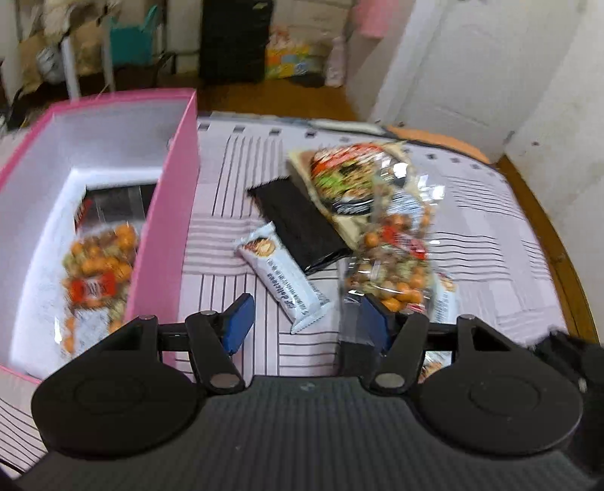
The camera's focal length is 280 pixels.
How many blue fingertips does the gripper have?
Two
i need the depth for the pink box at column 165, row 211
Roughly 18.3cm from the viewpoint.
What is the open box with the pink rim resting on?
The cloth-covered table
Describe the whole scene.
A black two-fingered gripper with blue fingertips is held over a table covered with a pale cloth patterned with dark lines. Several packets lie on the table, and an open pink and white box on the left holds some more. Behind the table are a wooden floor, a white door and assorted household items.
